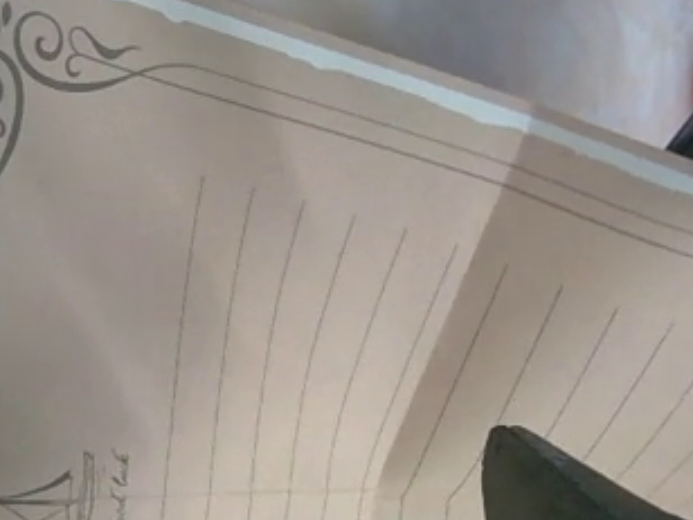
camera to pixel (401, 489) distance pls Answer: 22.6 cm
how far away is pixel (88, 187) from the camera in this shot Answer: 16.6 cm
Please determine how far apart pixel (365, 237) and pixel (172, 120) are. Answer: 5.2 cm
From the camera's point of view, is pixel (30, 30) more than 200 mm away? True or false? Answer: false
